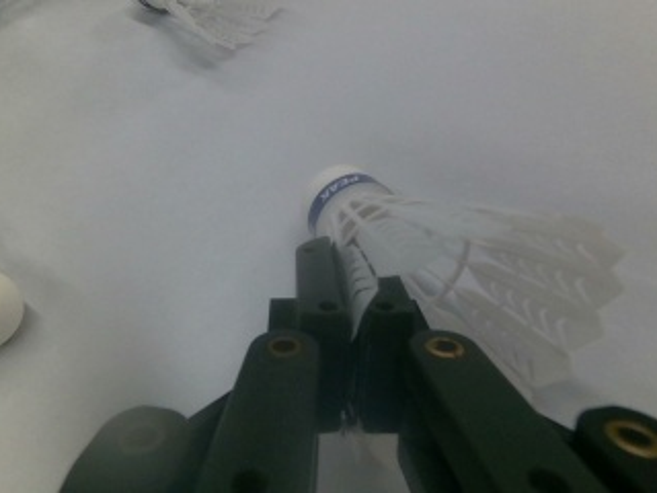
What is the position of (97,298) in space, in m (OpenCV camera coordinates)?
(-0.076, 0.017, 0.141)

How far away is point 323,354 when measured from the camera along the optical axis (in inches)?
3.11

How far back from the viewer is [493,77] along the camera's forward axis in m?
0.186

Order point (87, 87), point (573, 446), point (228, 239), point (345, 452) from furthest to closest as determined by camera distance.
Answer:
point (87, 87) > point (228, 239) > point (345, 452) > point (573, 446)

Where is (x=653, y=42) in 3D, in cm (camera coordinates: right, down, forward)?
(13.2, -8.3, 19.1)

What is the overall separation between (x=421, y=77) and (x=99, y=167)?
0.138m

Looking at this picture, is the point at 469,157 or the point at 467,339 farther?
the point at 469,157

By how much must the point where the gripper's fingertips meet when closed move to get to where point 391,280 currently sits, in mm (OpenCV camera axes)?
(11, 0, -23)

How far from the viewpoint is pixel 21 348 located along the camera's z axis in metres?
0.133

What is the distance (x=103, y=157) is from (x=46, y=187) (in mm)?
25

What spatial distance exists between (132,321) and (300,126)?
0.097 meters

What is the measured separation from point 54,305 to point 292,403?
118 millimetres

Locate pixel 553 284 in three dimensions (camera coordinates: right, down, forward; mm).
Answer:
(54, 9, 112)

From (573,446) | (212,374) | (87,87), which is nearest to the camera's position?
(573,446)

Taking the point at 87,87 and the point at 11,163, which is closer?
the point at 11,163

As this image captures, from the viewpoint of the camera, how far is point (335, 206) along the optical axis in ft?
0.429

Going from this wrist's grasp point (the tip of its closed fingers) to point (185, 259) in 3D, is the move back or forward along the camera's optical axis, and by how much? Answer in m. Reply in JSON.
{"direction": "forward", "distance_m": 0.034}

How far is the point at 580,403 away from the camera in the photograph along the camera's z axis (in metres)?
0.100

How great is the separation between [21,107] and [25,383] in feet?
0.449

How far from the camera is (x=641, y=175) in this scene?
0.155m

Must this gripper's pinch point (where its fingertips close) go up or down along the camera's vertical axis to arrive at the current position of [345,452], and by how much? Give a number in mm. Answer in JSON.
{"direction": "down", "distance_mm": 35}

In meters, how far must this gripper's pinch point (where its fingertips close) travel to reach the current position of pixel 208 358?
0.047

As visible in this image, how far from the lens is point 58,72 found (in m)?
0.209

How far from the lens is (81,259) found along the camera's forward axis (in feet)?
0.489

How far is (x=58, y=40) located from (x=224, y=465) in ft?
0.843

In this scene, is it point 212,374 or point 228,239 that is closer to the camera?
point 212,374

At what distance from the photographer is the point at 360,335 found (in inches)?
3.18
